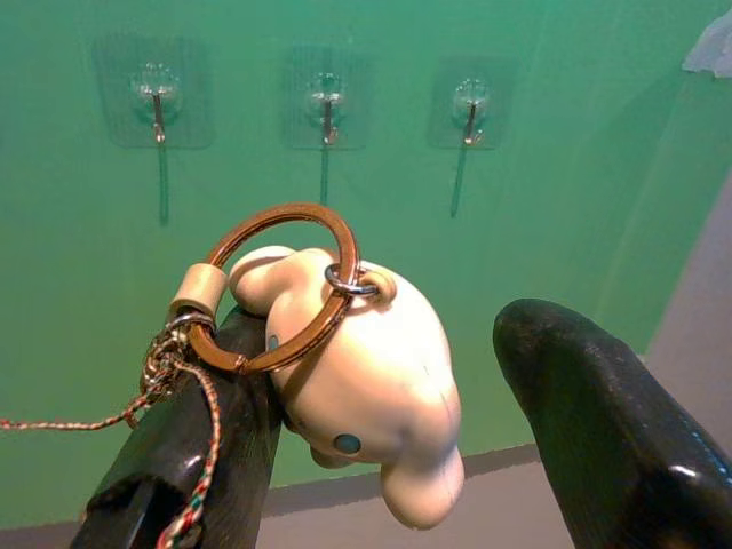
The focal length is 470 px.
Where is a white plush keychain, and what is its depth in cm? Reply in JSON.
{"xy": [372, 397], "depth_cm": 7.3}
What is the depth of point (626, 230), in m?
0.374
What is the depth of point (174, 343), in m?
0.079
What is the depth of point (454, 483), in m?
0.083
